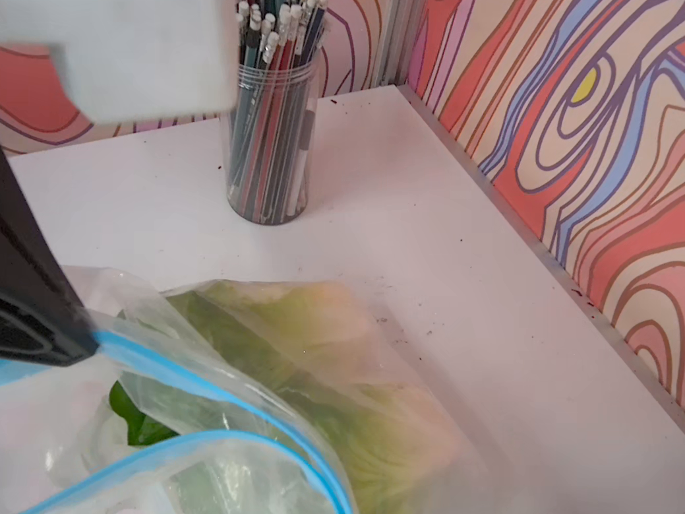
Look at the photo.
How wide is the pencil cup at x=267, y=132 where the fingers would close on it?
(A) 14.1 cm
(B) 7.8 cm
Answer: (B) 7.8 cm
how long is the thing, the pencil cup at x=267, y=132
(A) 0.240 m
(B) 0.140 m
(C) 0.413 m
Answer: (B) 0.140 m
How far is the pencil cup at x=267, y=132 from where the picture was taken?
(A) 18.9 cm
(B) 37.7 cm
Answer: (B) 37.7 cm
